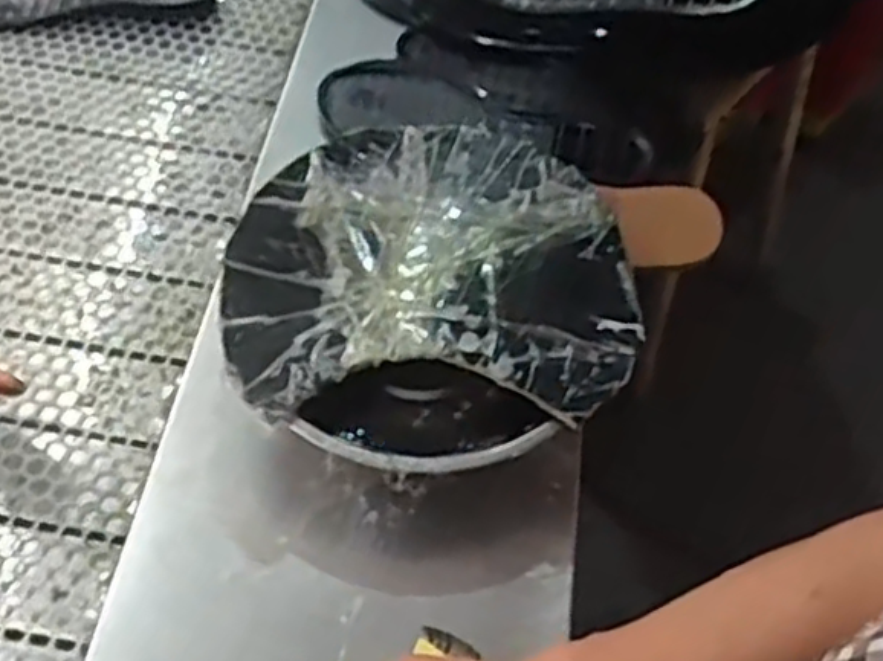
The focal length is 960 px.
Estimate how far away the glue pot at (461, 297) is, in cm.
57.7
